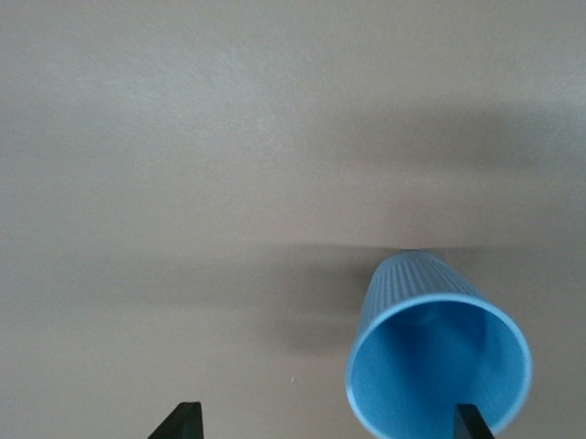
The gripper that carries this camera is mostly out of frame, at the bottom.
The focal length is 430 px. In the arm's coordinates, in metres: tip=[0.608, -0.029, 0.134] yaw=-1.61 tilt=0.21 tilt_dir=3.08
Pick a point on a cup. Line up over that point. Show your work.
Cup: at (437, 357)
Spot straight below the gripper: (340, 302)
Gap right in the picture ~ 0.060 m
Gap up in the picture ~ -0.020 m
Picture right, in the arm's axes = (cos(yaw), sin(yaw)) = (cos(-1.61), sin(-1.61)) = (-0.039, -0.999)
Picture up, in the arm's axes = (-sin(yaw), cos(yaw)) = (0.999, -0.039)
Move = gap right * picture right + gap up * picture up = 0.060 * (-0.039, -0.999) + (-0.020) * (0.999, -0.039) = (-0.022, -0.059) m
Target = tip + move = (0.608, -0.029) + (-0.022, -0.059) = (0.586, -0.088) m
Length of the move = sqrt((-0.022)**2 + (-0.059)**2) = 0.063 m
Lined up before moving (within 0.02 m)? 0.063 >= 0.02, so no
